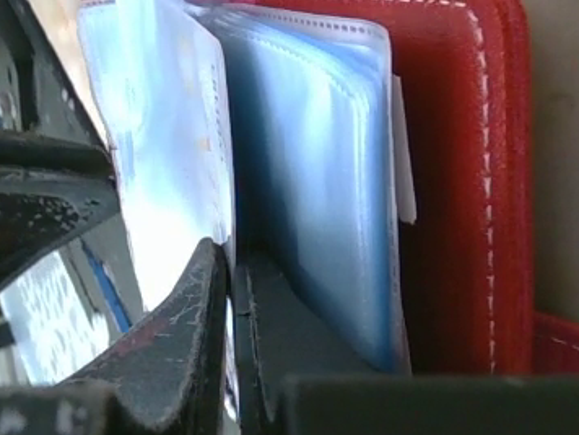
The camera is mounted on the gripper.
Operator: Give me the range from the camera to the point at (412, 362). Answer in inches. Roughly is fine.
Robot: 4in
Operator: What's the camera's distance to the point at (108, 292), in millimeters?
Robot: 295mm
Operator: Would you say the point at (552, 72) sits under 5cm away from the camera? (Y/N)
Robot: N
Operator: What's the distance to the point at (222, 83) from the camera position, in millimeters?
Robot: 121mm
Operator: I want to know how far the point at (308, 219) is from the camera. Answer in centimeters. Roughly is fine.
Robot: 12cm
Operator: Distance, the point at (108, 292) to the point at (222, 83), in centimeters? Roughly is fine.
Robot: 19cm
